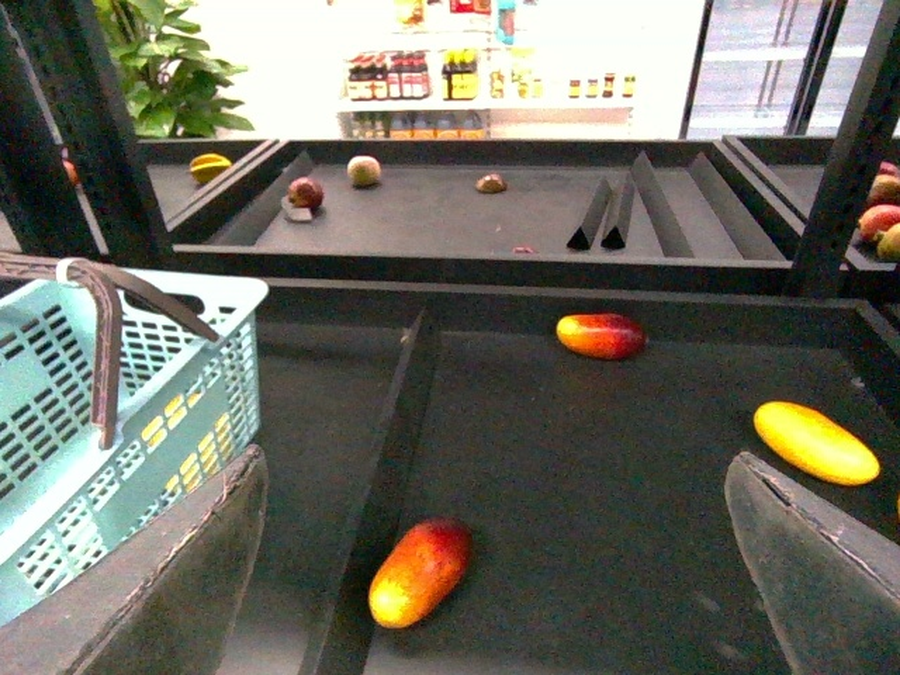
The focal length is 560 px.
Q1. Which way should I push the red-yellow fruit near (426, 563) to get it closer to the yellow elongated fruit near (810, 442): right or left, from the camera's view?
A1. right

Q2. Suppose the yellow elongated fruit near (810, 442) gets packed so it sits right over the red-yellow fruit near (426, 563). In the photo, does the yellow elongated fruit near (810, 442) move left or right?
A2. left

